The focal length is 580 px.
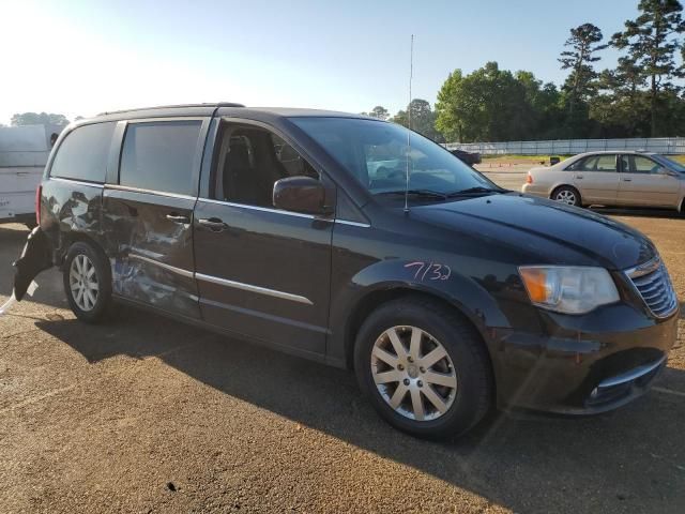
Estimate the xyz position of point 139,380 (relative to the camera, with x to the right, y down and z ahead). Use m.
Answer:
(-1.39, 0.85, 4.00)

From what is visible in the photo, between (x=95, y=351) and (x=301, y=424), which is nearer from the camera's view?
(x=301, y=424)

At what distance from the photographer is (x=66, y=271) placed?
5234 mm

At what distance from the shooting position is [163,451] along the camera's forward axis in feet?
10.2

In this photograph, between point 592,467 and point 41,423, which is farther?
point 41,423

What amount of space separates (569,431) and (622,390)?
483 mm

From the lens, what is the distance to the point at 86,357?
14.6 feet

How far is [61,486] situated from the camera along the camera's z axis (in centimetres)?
282

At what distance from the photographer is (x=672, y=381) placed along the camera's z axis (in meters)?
3.84

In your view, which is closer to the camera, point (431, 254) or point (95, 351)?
point (431, 254)

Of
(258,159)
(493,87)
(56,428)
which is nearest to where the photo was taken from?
(56,428)

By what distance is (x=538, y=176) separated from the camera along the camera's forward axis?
43.2ft

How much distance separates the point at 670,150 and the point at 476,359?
49.3 meters

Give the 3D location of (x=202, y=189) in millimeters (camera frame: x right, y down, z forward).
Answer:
(-969, -472, 4043)

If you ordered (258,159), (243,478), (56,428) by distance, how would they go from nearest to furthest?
(243,478)
(56,428)
(258,159)

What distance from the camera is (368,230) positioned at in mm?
3252

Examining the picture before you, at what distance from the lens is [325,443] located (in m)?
3.18

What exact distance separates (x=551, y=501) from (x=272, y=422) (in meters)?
1.57

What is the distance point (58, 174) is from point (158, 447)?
3.34 m

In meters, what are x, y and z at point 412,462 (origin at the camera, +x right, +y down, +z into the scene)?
(0.36, 1.05, 2.99)

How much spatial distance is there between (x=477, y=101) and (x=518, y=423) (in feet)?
267

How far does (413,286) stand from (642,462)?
145cm

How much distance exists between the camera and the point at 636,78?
67.1 meters
